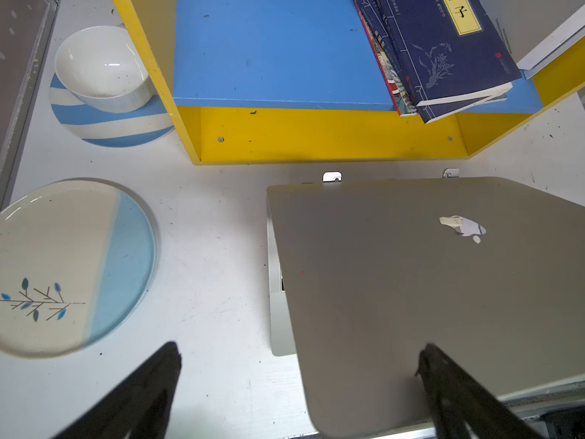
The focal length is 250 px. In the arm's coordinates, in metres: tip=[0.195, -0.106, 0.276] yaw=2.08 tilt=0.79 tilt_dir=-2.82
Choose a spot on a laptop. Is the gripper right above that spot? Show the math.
Laptop: pixel (480, 267)
Spot straight below the gripper: (293, 343)
Gap right in the picture: about 0.138 m
Gap up in the picture: about 0.038 m
Picture right, in the arm's axes = (cos(yaw), sin(yaw)) = (cos(2.08), sin(2.08)) = (-0.487, 0.873)
Picture up, in the arm's axes = (-sin(yaw), cos(yaw)) = (-0.873, -0.487)
Move = gap right * picture right + gap up * picture up = 0.138 * (-0.487, 0.873) + 0.038 * (-0.873, -0.487) = (-0.100, 0.102) m
Goal = tip + move = (0.195, -0.106) + (-0.100, 0.102) = (0.095, -0.004) m
Distance to move = sqrt((-0.100)^2 + 0.102^2) = 0.143 m
Lined up (within 0.02 m)? 0.143 >= 0.02, so no
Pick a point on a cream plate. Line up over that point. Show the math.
Cream plate: pixel (59, 269)
Spot straight below the gripper: (293, 343)
Gap right in the picture: about -0.267 m
Gap up in the picture: about 0.054 m
Picture right, in the arm's axes = (cos(yaw), sin(yaw)) = (cos(2.08), sin(2.08)) = (-0.487, 0.873)
Picture up, in the arm's axes = (-sin(yaw), cos(yaw)) = (-0.873, -0.487)
Move = gap right * picture right + gap up * picture up = -0.267 * (-0.487, 0.873) + 0.054 * (-0.873, -0.487) = (0.083, -0.259) m
Goal = tip + move = (0.195, -0.106) + (0.083, -0.259) = (0.278, -0.365) m
Distance to move = sqrt(0.083^2 + (-0.259)^2) = 0.272 m
Lined up before moving (within 0.02 m)? 0.272 >= 0.02, so no
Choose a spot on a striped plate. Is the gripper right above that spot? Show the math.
Striped plate: pixel (132, 128)
Spot straight below the gripper: (293, 343)
Gap right in the picture: about -0.218 m
Gap up in the picture: about 0.256 m
Picture right, in the arm's axes = (cos(yaw), sin(yaw)) = (cos(2.08), sin(2.08)) = (-0.487, 0.873)
Picture up, in the arm's axes = (-sin(yaw), cos(yaw)) = (-0.873, -0.487)
Move = gap right * picture right + gap up * picture up = -0.218 * (-0.487, 0.873) + 0.256 * (-0.873, -0.487) = (-0.117, -0.315) m
Goal = tip + move = (0.195, -0.106) + (-0.117, -0.315) = (0.078, -0.421) m
Distance to move = sqrt((-0.117)^2 + (-0.315)^2) = 0.336 m
Lined up (within 0.02 m)? 0.336 >= 0.02, so no
